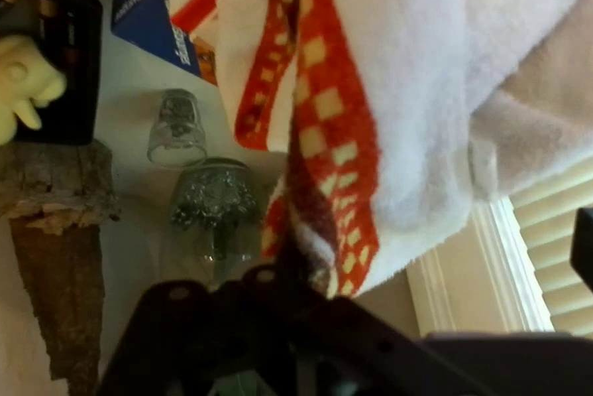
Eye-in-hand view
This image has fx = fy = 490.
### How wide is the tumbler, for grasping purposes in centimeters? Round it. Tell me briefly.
Roughly 4 cm.

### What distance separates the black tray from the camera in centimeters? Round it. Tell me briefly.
Somewhere near 35 cm.

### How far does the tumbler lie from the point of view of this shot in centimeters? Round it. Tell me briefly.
44 cm or so.

